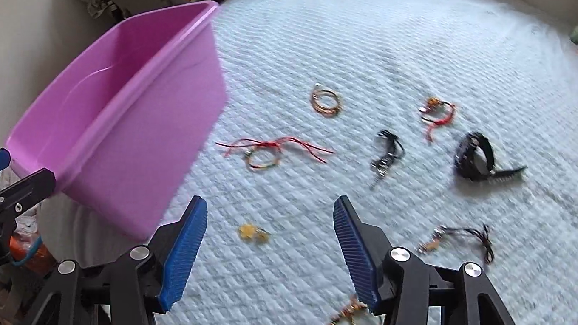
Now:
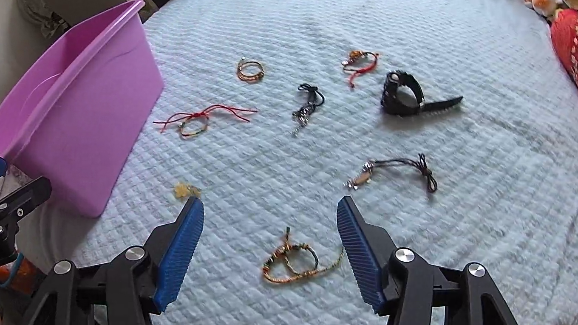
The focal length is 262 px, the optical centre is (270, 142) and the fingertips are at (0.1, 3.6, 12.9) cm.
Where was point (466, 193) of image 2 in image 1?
[514, 266]
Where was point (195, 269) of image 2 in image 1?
[257, 318]
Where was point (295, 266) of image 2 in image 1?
[359, 324]
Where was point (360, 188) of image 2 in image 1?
[429, 254]
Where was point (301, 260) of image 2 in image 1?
[365, 319]
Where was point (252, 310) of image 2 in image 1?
out of view
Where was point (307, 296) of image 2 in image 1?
out of view
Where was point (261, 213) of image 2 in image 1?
[333, 269]
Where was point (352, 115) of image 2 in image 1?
[429, 174]
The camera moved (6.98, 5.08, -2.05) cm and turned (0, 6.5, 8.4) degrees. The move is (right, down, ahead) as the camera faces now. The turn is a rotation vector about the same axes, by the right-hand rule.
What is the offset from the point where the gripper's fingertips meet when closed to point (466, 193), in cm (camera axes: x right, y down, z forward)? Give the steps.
In image 1: (514, 266)
Lens distortion: too large to triangulate
Estimated depth ≈ 24.6 cm
Right of the camera ≈ 23.8 cm
Down from the camera ≈ 6.2 cm
From the fingertips = (right, down, depth) − fingertips = (23.8, 6.2, 24.6) − (0.1, 3.6, 12.9) = (23.7, 2.6, 11.7) cm
Would the fingertips close on that exact spot? no
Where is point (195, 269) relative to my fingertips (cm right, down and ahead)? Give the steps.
In image 1: (257, 318)
Lens distortion: too large to triangulate
Estimated depth ≈ 25.6 cm
Right of the camera ≈ -8.3 cm
Down from the camera ≈ 14.1 cm
From the fingertips = (right, down, depth) − fingertips = (-8.3, 14.1, 25.6) − (0.1, 3.6, 12.9) = (-8.4, 10.5, 12.7) cm
Would the fingertips close on that exact spot? no
